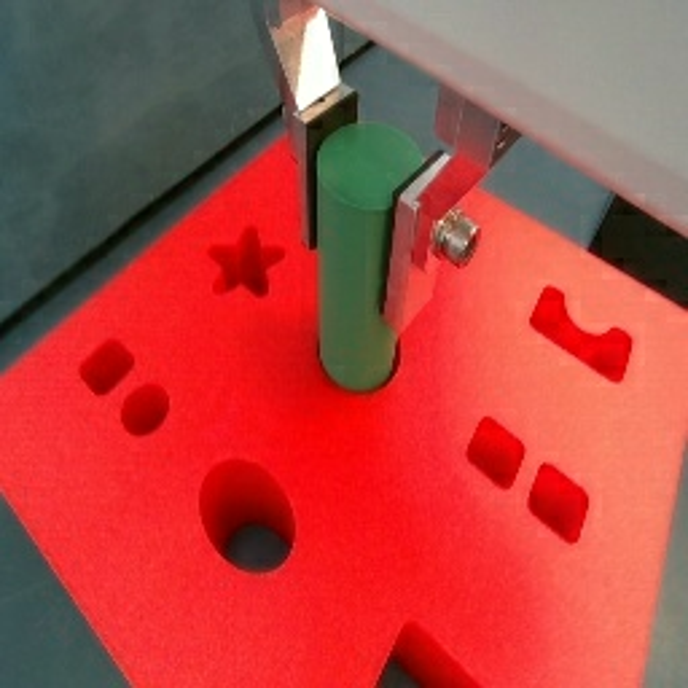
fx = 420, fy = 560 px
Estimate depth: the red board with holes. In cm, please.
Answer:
15.4 cm
